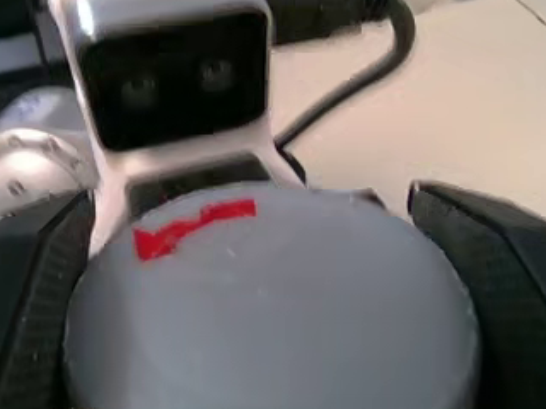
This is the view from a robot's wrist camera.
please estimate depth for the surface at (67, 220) 0.082 meters
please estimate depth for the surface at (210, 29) 0.132 meters
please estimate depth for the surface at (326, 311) 0.078 meters
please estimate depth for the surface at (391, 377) 0.072 meters
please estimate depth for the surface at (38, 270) 0.071 meters
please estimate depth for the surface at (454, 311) 0.079 meters
